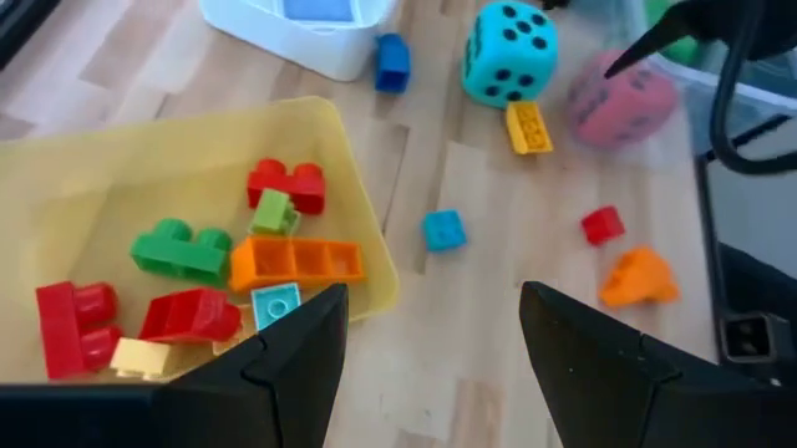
To reach the red block at 76,309, the orange toy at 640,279 would have to move horizontally in the image, toward the left.
Relative to the green block at 165,253, the orange toy is on the right in the image.
